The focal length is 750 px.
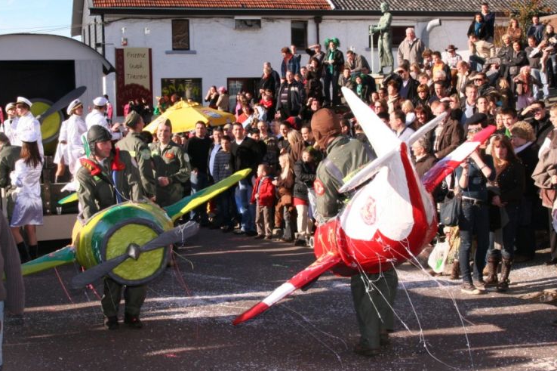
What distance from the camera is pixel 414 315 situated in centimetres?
768

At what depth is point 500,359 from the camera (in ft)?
20.4

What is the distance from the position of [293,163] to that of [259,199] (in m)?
0.95

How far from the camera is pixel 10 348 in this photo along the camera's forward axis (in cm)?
675

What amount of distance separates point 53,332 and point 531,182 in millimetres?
6241

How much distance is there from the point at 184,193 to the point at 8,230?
975 centimetres

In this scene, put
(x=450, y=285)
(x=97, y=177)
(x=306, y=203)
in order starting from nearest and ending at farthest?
(x=97, y=177)
(x=450, y=285)
(x=306, y=203)

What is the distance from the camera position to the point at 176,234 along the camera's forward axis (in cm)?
678

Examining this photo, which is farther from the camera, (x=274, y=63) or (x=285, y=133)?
(x=274, y=63)

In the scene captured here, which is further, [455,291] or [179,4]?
[179,4]

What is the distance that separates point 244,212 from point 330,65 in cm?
652

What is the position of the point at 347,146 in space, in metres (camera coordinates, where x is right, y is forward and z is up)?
(0.60, 6.66, 0.34)

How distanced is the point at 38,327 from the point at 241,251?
4826 millimetres

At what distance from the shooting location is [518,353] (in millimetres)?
6370

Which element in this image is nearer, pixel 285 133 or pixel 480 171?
pixel 480 171

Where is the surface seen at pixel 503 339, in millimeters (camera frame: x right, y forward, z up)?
(1984, 6773, -1358)

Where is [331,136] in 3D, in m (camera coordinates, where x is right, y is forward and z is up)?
(0.48, 6.82, 0.44)

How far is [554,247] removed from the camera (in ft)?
31.8

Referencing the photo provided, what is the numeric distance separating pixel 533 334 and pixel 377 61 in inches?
704

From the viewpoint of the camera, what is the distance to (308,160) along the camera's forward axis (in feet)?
37.9

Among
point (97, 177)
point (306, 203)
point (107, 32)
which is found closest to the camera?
point (97, 177)

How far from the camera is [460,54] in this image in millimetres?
21709

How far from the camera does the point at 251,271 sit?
10216 millimetres
